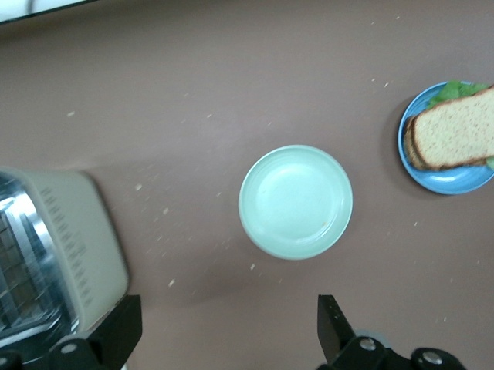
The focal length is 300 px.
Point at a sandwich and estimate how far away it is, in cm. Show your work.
Location: (448, 136)
Edges: (448, 82), (448, 168)
Size in pixels = 168 - 82 = 86 px
Physical size ≈ 15.1 cm
Distance from the camera = focal length * physical size / size in pixels = 300 * 15.1 / 86 = 52.7 cm
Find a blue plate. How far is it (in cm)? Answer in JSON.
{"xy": [460, 180], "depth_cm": 53.3}
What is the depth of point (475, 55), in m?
0.54
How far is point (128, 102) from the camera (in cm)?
53.0
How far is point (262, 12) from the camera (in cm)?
52.7
